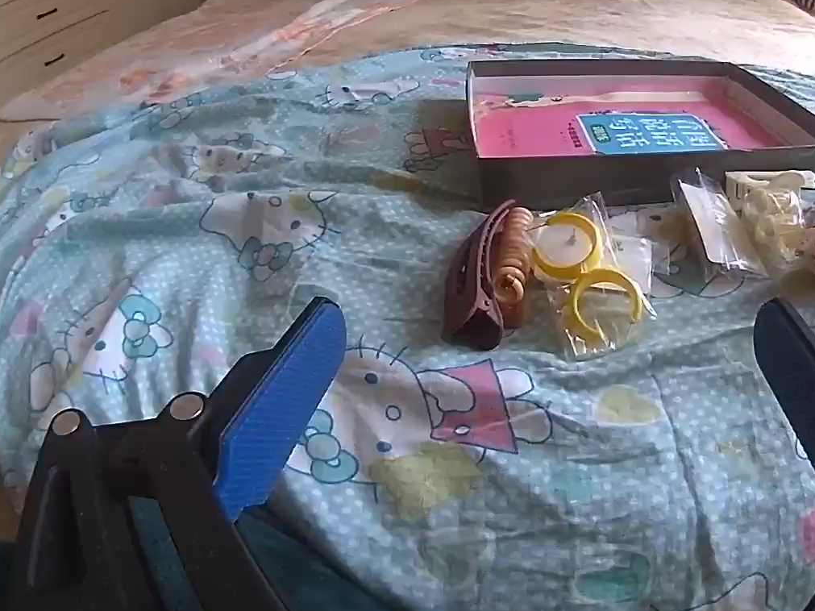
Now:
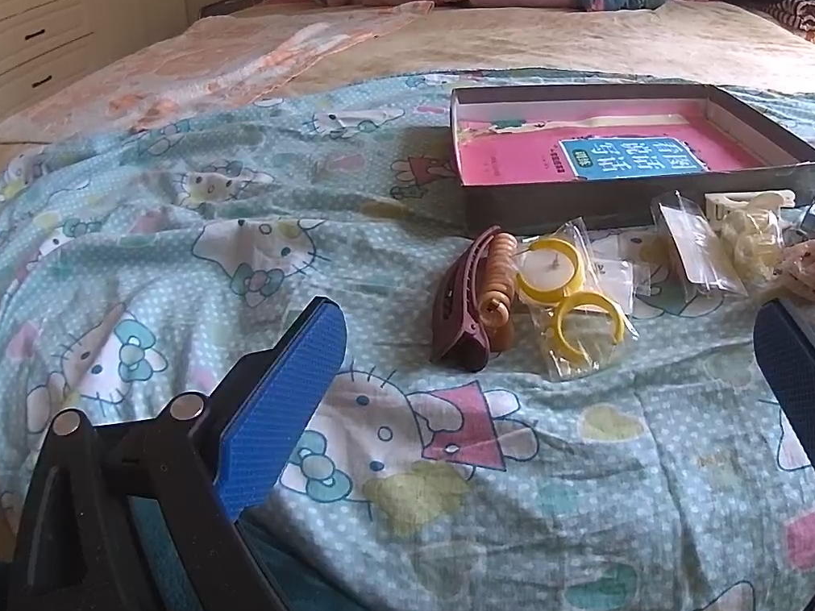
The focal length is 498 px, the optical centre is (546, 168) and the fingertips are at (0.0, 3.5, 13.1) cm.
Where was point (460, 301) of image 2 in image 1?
[473, 277]
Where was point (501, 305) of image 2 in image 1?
[515, 281]
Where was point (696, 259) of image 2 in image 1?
[716, 238]
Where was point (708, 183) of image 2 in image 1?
[728, 161]
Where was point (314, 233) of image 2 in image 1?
[325, 205]
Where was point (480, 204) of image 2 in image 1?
[496, 177]
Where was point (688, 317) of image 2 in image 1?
[708, 297]
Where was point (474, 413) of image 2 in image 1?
[486, 392]
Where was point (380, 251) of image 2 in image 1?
[392, 224]
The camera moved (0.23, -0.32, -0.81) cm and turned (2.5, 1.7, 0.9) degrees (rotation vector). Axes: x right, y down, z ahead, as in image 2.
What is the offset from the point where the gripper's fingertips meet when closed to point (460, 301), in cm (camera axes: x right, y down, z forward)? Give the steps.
Same point in image 1: (473, 277)
Lens distortion: small
Without the rotation = (473, 277) rotated by (-2.5, -1.7, -0.9) degrees = (459, 302)
Shift in x = 459 - 460 = -1 px, too small to triangulate
Depth by eye ≈ 24.1 cm
Right of the camera ≈ -4.3 cm
Down from the camera ≈ 6.7 cm
From the fingertips = (right, down, depth) - fingertips = (-4.3, 6.7, 24.1) - (0.0, 3.5, 13.1) = (-4.3, 3.2, 11.0) cm
Between the fingers? no
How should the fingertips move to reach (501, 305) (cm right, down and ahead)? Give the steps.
Same point in image 1: (515, 281)
Lens distortion: small
Without the rotation = (515, 281) rotated by (-2.5, -1.7, -0.9) degrees = (502, 305)
Shift in x = 502 - 501 = 1 px, too small to triangulate
Depth by eye ≈ 24.4 cm
Right of the camera ≈ -2.3 cm
Down from the camera ≈ 6.9 cm
From the fingertips = (right, down, depth) - fingertips = (-2.3, 6.9, 24.4) - (0.0, 3.5, 13.1) = (-2.3, 3.4, 11.3) cm
Between the fingers? no
